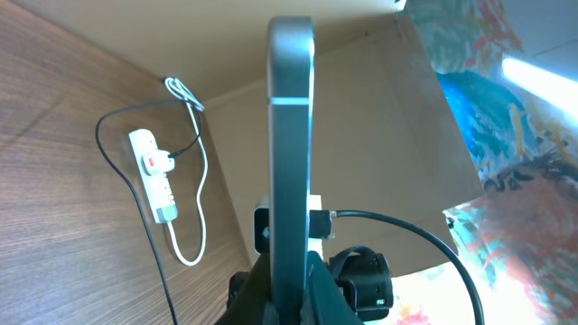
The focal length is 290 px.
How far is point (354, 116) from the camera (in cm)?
94.6
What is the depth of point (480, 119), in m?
2.188
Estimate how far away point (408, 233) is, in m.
0.916
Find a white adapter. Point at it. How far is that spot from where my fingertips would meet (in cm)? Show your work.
Where the fingertips would meet: pixel (286, 266), depth ≈ 9.5 cm
White adapter: pixel (155, 163), depth ≈ 58.7 cm
Forward = object depth - fingertip depth = 58.7 - 9.5 = 49.2 cm
Right of the fingertips ≈ -26.8 cm
Down from the fingertips ≈ -3.2 cm
Distance = √(forward² + right² + down²) = √(49.2² + (-26.8)² + (-3.2)²) = 56.1 cm
